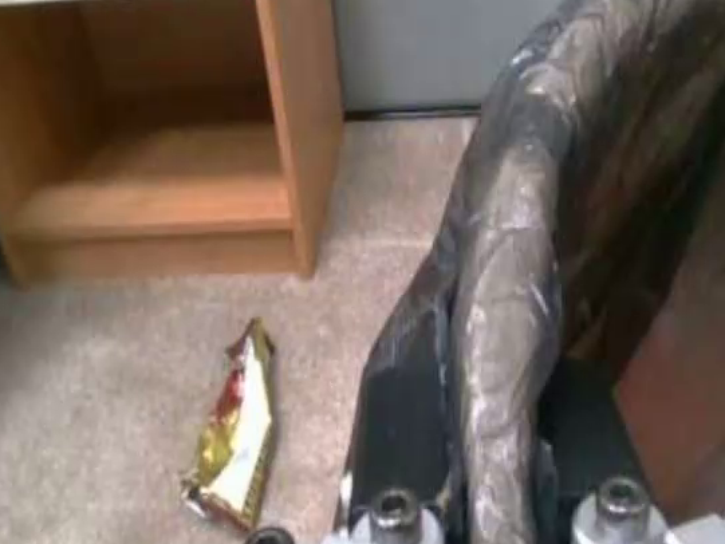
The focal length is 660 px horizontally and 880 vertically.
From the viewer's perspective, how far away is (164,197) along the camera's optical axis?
0.898 metres

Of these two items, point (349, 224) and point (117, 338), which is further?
point (349, 224)

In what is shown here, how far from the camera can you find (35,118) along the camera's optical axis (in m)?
0.925

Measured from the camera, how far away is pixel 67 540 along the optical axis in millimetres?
628

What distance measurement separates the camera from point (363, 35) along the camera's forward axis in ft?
3.450

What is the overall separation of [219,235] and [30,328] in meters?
0.241

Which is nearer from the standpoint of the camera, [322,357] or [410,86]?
[322,357]

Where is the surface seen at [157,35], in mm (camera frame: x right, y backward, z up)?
(-312, -1055, 270)

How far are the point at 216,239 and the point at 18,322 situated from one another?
0.250 metres

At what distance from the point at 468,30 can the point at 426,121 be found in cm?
12.9

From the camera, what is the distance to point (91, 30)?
1.053 metres

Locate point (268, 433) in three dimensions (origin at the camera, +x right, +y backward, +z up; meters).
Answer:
(-0.094, -0.664, -0.123)

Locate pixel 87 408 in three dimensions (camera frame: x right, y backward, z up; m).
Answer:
(-0.301, -0.739, -0.114)

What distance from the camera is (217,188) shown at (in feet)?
2.953

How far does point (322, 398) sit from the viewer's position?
715 millimetres

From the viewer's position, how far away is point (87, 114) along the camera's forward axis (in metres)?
1.040

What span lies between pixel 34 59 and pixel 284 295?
0.422 meters

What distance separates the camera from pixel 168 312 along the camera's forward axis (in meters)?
0.831

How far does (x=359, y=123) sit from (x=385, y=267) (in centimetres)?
30.9

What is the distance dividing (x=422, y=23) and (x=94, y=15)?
496 mm

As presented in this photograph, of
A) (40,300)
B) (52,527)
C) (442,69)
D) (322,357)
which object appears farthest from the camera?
(442,69)

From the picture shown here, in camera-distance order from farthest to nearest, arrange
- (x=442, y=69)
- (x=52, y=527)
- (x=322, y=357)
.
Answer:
(x=442, y=69)
(x=322, y=357)
(x=52, y=527)

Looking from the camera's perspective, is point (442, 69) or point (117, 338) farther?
point (442, 69)
